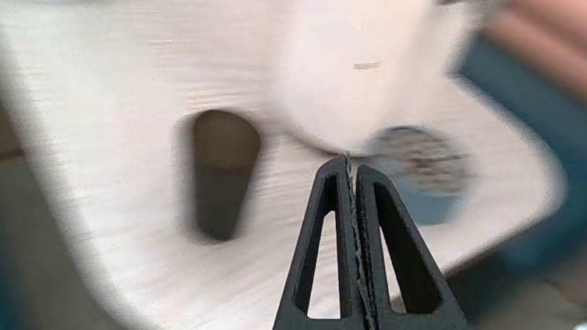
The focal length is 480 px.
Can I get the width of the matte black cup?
~2.0 inches
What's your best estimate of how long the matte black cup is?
~4.9 inches
